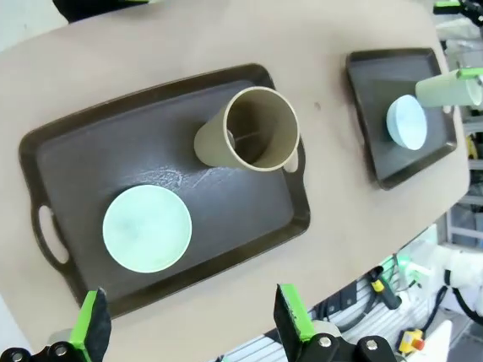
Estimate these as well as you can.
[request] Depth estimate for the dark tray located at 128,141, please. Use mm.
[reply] 422 mm
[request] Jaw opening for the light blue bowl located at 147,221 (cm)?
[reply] 11.5 cm
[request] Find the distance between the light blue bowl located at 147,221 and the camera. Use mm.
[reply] 391 mm
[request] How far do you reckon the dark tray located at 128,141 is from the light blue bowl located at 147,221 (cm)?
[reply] 12.3 cm
